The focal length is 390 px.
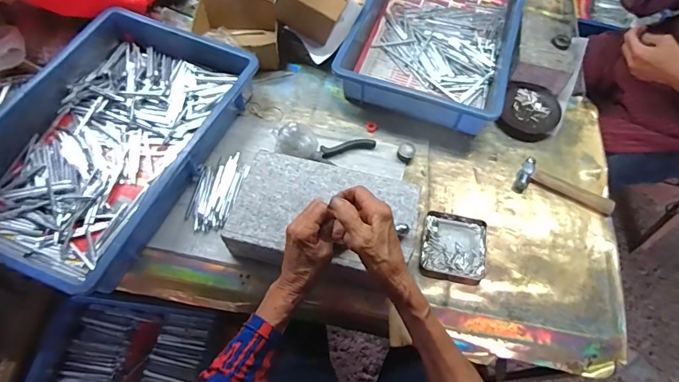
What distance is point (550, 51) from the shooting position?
0.71m

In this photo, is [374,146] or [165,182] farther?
[374,146]

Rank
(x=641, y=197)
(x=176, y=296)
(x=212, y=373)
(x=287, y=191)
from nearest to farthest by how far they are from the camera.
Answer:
(x=212, y=373) → (x=287, y=191) → (x=176, y=296) → (x=641, y=197)

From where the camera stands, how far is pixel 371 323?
1.843ft

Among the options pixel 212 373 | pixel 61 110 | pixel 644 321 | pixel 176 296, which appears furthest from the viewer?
pixel 644 321

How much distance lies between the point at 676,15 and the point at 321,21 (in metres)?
0.74

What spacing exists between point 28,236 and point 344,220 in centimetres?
51.1

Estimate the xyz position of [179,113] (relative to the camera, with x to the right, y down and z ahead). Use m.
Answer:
(-0.270, -0.133, 0.688)

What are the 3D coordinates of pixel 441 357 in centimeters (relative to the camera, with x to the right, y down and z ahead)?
(10.3, 16.5, 39.0)

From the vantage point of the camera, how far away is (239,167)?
2.131 feet

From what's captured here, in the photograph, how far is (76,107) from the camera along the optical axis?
27.63 inches

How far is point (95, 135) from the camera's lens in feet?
2.21

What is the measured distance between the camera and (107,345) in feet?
2.62

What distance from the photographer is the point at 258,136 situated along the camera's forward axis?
2.254ft

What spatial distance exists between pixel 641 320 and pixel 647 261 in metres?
0.19

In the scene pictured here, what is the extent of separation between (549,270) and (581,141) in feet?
0.88

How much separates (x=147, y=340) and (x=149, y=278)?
0.27 meters

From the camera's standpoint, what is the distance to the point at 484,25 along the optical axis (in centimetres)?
81.3

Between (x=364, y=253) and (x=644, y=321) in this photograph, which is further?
(x=644, y=321)

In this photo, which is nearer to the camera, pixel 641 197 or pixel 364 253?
pixel 364 253

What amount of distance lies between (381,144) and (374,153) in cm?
2.2

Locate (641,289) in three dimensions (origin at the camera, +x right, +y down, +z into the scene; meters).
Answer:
(0.886, 0.287, 1.105)

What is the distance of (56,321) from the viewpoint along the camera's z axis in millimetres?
779
